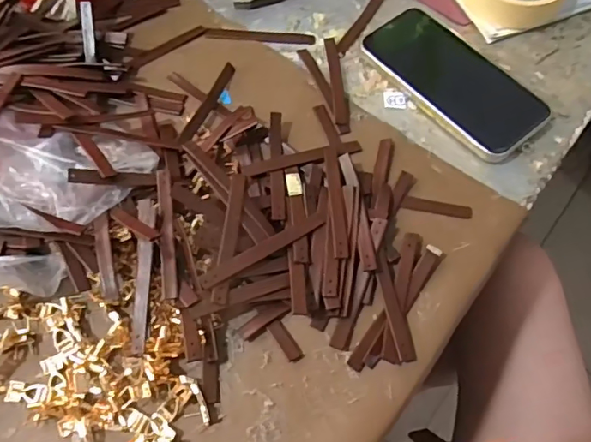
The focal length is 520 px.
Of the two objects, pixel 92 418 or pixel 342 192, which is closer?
pixel 92 418

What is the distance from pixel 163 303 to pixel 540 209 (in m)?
1.109

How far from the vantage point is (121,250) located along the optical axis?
355 mm

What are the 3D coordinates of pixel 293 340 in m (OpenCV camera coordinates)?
(-0.001, 0.079, 0.339)

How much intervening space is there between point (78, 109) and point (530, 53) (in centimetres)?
38.2

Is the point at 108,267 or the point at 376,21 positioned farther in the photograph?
the point at 376,21

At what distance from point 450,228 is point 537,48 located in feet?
0.677

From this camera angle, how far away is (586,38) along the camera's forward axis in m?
0.472

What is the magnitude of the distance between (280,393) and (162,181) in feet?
0.539

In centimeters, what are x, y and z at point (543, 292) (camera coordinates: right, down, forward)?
(25.1, 7.3, 52.4)

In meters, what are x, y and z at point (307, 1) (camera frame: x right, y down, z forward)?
(0.011, -0.203, 0.487)

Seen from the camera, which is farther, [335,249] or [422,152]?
[422,152]

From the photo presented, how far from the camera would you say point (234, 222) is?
349 millimetres

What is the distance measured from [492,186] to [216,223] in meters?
0.211

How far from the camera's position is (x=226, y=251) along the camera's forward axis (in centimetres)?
34.1

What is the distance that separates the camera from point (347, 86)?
1.458 ft

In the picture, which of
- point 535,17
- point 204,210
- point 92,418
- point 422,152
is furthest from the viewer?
point 535,17

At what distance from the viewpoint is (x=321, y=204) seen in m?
0.375

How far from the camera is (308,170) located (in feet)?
1.295

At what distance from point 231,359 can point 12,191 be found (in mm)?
176

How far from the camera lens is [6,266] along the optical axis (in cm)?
31.4

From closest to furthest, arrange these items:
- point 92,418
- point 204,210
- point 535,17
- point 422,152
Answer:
point 92,418, point 204,210, point 422,152, point 535,17

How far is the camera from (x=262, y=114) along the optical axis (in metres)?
0.430
